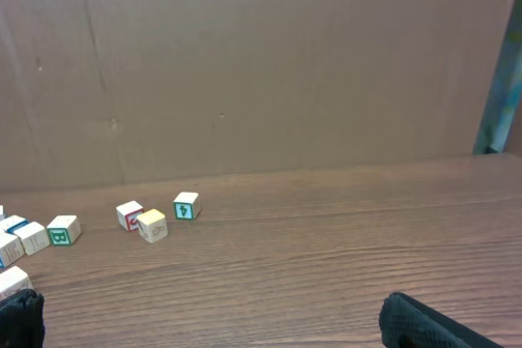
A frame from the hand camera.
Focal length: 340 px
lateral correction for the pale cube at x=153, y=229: Left
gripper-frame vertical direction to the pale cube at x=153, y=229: Down
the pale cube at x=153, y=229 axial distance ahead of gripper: 12.3 in
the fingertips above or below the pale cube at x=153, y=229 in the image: Below
